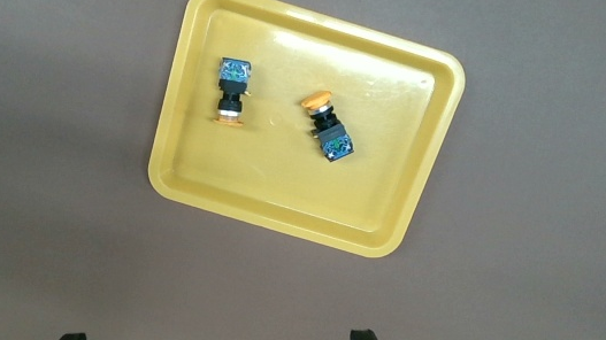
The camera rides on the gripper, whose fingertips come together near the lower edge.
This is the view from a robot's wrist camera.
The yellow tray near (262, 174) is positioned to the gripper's right.
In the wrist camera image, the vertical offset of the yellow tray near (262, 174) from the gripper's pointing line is 1.5 centimeters up.
